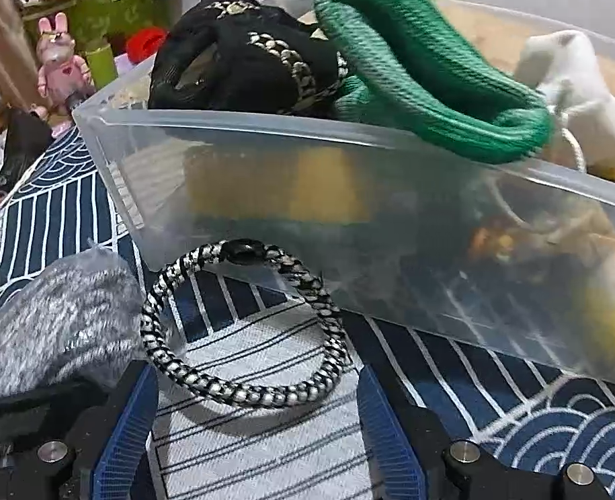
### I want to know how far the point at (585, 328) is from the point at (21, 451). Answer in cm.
Roughly 17.2 cm

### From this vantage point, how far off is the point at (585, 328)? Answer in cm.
Roughly 10.1 cm

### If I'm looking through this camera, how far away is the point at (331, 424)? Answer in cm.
Roughly 11.7 cm

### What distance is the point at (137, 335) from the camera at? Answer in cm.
Roughly 12.4 cm

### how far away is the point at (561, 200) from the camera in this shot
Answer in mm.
Roughly 76 mm

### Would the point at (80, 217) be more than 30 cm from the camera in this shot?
No

